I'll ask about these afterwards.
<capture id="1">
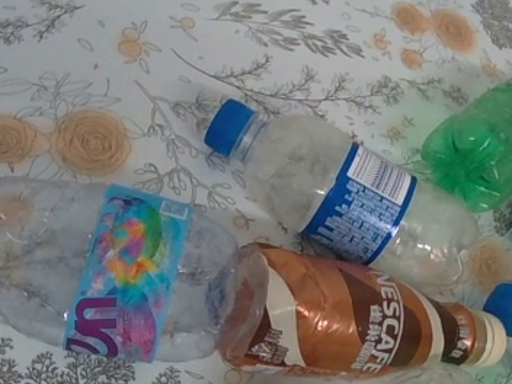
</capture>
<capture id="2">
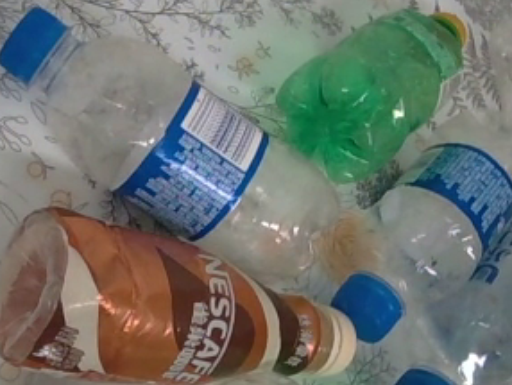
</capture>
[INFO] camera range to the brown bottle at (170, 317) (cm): 25.0
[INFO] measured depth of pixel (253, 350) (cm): 28.6
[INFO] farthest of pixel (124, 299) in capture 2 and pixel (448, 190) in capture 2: pixel (448, 190) in capture 2
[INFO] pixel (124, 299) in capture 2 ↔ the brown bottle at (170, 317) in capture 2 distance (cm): 2.1
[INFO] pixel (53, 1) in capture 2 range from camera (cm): 31.5
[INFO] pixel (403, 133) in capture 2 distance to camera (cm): 34.2
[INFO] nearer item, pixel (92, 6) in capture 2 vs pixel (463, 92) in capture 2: pixel (92, 6) in capture 2
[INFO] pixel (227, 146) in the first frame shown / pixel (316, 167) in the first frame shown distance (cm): 5.0
